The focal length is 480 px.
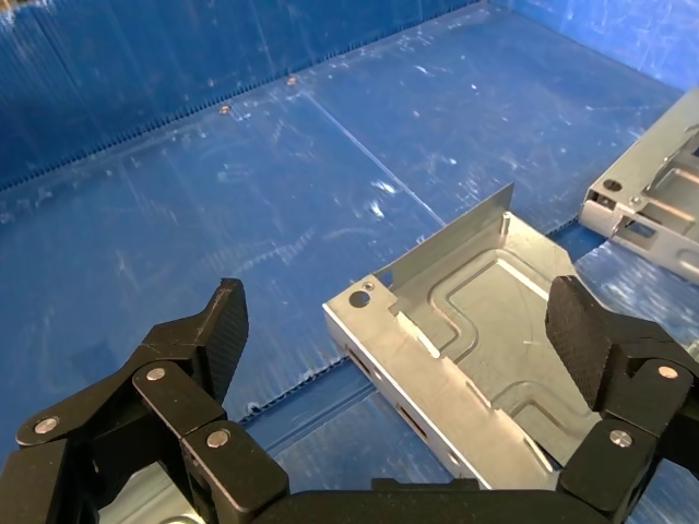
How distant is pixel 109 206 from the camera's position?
0.899ft

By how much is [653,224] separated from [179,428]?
203 mm

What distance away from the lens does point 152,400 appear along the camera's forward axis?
0.098 meters

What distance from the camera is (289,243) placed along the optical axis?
0.792 feet

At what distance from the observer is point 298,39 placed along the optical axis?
13.27 inches

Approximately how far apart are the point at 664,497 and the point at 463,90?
9.99 inches

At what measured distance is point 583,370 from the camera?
0.130 meters

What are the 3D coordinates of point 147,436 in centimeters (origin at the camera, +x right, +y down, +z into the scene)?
(-4.4, 3.8, 10.6)

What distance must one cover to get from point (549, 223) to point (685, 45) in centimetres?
16.9

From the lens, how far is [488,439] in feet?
0.474

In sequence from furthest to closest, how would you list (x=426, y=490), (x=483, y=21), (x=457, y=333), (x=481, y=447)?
(x=483, y=21) → (x=457, y=333) → (x=481, y=447) → (x=426, y=490)

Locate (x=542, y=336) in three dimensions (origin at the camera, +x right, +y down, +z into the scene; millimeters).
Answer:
(79, 31, 191)

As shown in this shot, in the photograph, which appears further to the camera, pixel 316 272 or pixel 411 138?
pixel 411 138

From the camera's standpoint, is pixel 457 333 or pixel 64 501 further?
pixel 457 333

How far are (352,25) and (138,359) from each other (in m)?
0.314

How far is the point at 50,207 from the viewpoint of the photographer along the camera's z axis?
28.0 centimetres

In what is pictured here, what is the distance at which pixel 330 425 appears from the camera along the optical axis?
18.1cm

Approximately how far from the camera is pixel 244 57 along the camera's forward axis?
32.5 centimetres

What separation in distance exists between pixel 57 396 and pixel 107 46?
0.651 ft

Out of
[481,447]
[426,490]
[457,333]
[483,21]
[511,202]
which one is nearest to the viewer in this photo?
[426,490]

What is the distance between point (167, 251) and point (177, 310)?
39mm

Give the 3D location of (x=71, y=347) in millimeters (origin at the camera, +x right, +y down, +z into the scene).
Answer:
(-124, 39, 217)
